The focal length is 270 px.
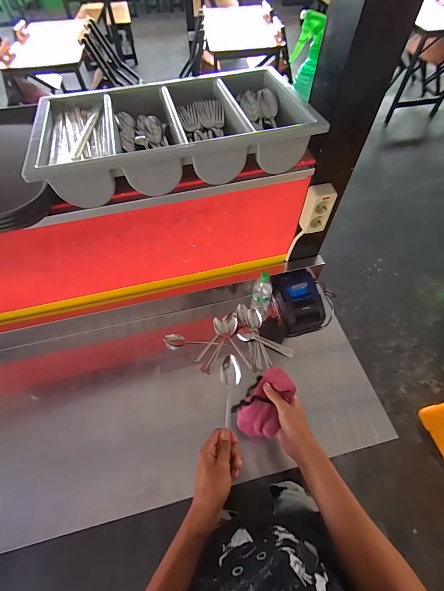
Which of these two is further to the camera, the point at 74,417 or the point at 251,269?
the point at 251,269

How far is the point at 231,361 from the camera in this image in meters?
0.501

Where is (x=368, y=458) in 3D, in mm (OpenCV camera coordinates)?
(724, 808, 1340)

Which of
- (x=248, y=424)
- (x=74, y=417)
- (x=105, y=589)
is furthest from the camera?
(x=105, y=589)

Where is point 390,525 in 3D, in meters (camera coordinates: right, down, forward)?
(0.757, 1.035, 1.220)

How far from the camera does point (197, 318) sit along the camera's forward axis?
792 mm

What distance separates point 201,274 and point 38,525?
711 millimetres

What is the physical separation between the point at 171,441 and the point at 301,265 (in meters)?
0.610

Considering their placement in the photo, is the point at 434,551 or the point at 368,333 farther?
the point at 368,333

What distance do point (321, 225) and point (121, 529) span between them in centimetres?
136.5

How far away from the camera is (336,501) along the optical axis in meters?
0.413

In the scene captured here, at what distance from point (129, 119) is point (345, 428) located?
87.3cm

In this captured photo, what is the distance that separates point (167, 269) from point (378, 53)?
0.602m

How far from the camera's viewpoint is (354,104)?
494 mm

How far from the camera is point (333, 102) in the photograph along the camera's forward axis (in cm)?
48.8

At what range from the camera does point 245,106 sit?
55.6 cm

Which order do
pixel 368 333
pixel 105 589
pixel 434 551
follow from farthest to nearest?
pixel 368 333 > pixel 434 551 > pixel 105 589

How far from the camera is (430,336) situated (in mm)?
1824

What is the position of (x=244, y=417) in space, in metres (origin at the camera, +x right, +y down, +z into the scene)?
(0.047, 0.257, 0.569)

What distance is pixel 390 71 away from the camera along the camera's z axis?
0.459 meters

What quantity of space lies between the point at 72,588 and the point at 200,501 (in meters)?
1.095

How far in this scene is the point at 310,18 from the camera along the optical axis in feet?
1.637

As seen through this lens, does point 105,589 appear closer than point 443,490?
Yes
